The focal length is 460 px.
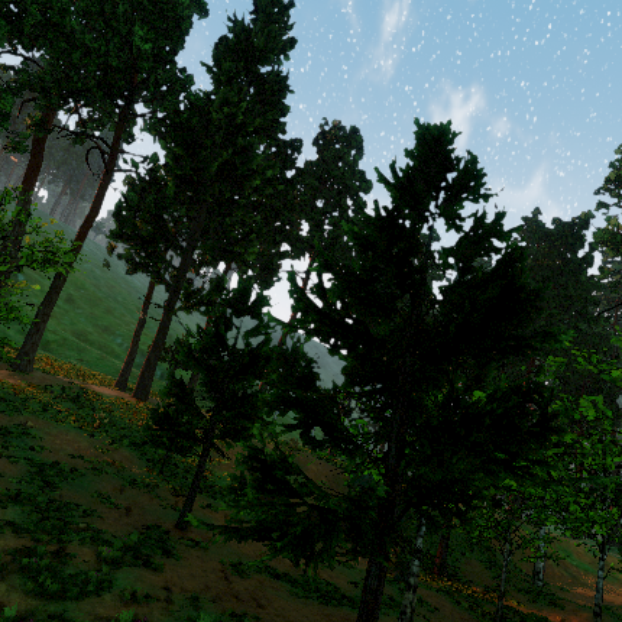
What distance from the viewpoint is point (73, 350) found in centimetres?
3911

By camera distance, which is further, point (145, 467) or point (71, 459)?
point (145, 467)

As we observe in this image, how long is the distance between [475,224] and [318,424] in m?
3.81

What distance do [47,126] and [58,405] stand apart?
61.4 feet

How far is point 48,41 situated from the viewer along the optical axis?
79.1ft

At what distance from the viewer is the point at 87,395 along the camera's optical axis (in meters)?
25.8

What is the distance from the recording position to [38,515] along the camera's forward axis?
40.8 feet

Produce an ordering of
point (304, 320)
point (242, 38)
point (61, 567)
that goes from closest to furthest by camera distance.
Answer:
point (304, 320), point (61, 567), point (242, 38)

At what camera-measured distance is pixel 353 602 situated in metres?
13.9

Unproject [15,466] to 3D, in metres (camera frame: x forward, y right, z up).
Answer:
(15.57, -9.84, -5.20)

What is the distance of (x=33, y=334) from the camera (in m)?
27.2

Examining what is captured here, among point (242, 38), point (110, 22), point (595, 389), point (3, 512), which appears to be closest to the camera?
point (3, 512)

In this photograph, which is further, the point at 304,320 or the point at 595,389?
the point at 595,389

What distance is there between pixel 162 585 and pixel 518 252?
33.2ft

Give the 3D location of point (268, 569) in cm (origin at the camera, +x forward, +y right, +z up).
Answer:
(1426, -132, -804)

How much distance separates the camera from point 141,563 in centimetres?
1101

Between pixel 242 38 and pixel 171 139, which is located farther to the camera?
pixel 242 38

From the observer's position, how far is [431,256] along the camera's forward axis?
23.6 ft

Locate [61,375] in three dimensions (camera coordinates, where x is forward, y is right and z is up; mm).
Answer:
(28693, -15273, -3974)

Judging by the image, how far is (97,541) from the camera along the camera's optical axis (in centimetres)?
1172

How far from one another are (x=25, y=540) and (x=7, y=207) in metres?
75.2

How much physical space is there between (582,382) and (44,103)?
59.8 m

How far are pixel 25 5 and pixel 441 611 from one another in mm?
30809
